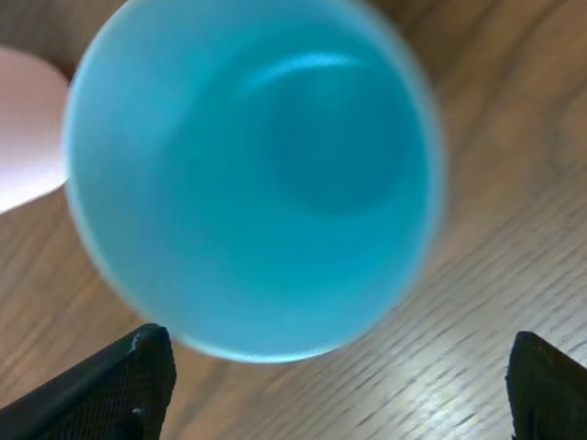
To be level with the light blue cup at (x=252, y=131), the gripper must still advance 8.3 centimetres.
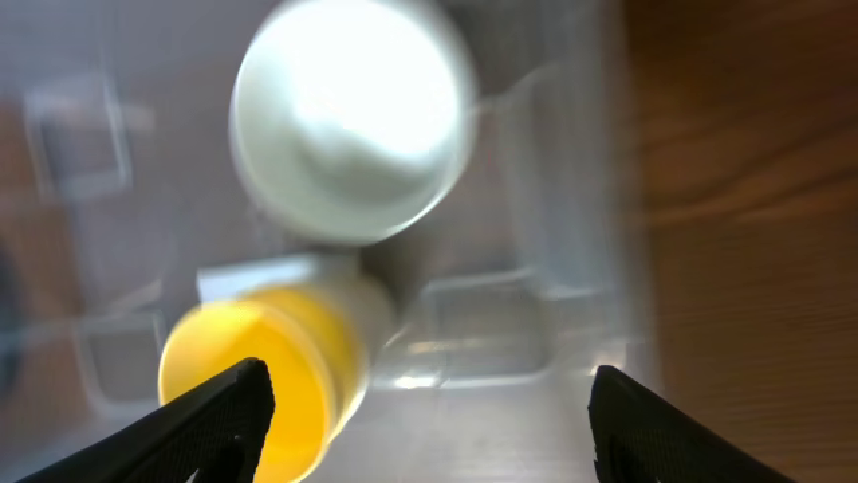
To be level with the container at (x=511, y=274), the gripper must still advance 17.0 centimetres.
